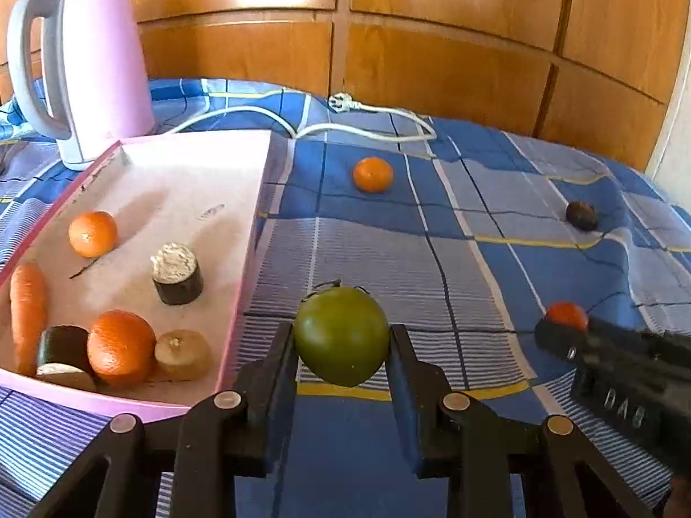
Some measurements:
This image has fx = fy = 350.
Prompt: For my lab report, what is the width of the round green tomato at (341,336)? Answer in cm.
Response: around 3.3 centimeters

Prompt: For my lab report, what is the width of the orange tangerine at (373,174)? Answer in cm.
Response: around 4.2 centimeters

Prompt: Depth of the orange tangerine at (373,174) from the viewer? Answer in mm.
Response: around 328 millimeters

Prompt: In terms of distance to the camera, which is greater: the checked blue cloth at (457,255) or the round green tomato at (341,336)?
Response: the checked blue cloth

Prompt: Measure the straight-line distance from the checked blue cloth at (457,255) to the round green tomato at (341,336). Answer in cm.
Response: around 19.5 centimeters

